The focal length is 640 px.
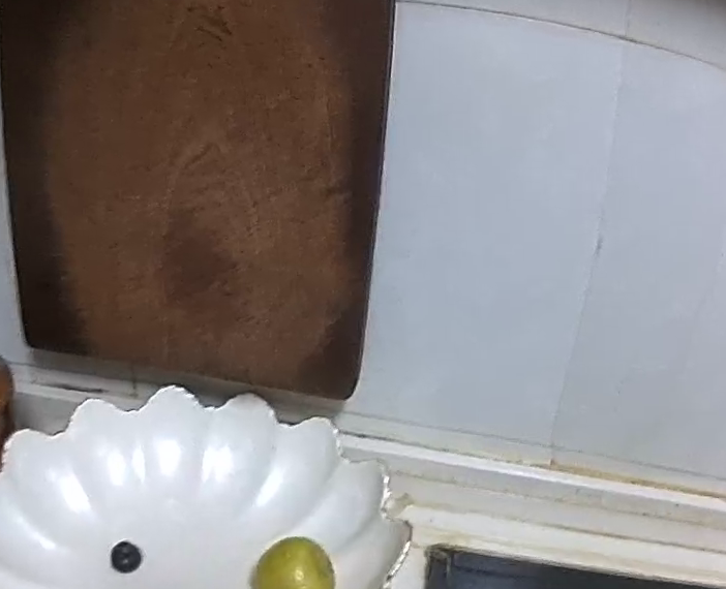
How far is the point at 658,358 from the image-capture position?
42.2 cm

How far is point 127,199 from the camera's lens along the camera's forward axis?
15.93 inches

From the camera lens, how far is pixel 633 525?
1.489 feet

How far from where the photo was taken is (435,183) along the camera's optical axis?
0.405 m

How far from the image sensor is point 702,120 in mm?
361

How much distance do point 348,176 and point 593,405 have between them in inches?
9.36

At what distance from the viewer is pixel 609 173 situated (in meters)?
0.385

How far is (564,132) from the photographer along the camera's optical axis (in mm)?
380

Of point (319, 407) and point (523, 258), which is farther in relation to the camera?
point (319, 407)

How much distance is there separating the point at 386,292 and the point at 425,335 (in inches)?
1.60

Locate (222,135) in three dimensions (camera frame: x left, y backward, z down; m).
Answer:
(0.083, -0.382, -0.101)

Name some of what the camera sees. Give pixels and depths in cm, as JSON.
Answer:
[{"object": "blueberry", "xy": [127, 555], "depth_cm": 36.2}, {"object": "green fruit", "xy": [293, 576], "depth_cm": 33.4}, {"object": "white scalloped bowl", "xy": [174, 475], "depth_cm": 44.3}]

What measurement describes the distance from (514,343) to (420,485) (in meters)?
0.132

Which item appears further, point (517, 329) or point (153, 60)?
point (517, 329)

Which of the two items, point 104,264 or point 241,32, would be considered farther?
point 104,264

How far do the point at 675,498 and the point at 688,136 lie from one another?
27.1cm

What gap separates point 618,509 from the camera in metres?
0.450

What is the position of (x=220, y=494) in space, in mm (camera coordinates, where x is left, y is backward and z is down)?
(104, -443, 146)
